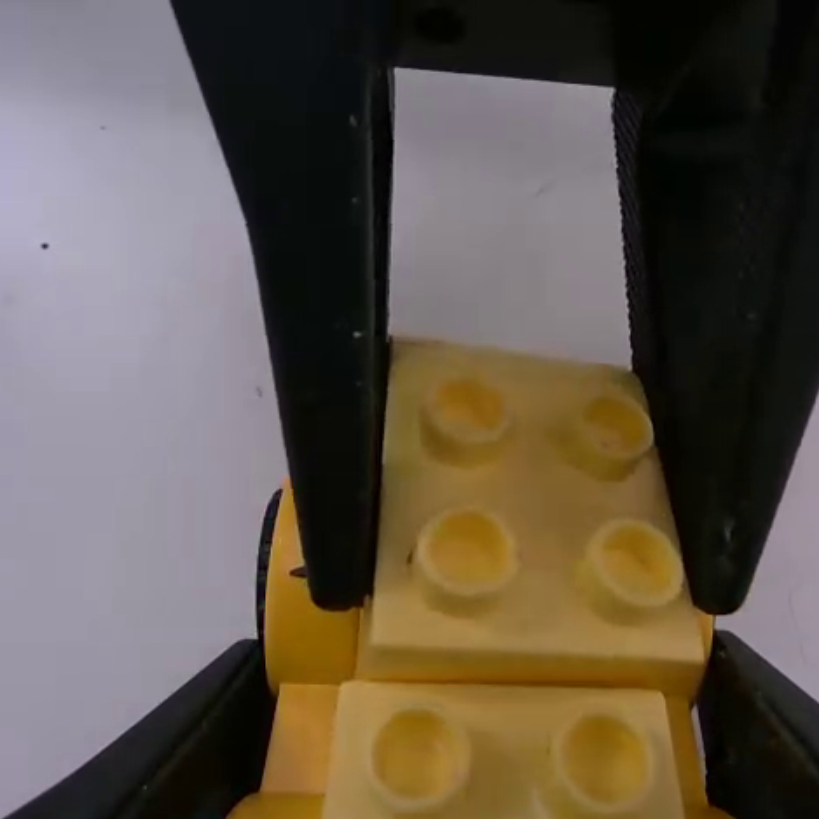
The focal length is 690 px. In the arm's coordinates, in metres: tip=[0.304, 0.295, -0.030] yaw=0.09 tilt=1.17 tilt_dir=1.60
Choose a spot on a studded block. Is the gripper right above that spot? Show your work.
Studded block: pixel (528, 603)
Where the gripper would land: (482, 678)
Gap right in the picture ≈ 0.000 m
Gap up in the picture ≈ -0.006 m, ignoring height (the point only appears above the landing spot because of the viewpoint)
Picture right, in the arm's axes = (cos(yaw), sin(yaw)) = (cos(0.09), sin(0.09)) = (0.996, 0.090)
Picture up, in the arm's axes = (-sin(yaw), cos(yaw)) = (-0.090, 0.996)
Move = gap right * picture right + gap up * picture up = 0.000 * (0.996, 0.090) + (-0.006) * (-0.090, 0.996) = (0.001, -0.006) m
New position = tip + move = (0.304, 0.295) + (0.001, -0.006) = (0.305, 0.289) m
Length of the move = sqrt(0.001^2 + (-0.006)^2) = 0.006 m
Lined up (within 0.02 m)? 0.006 < 0.02, so yes
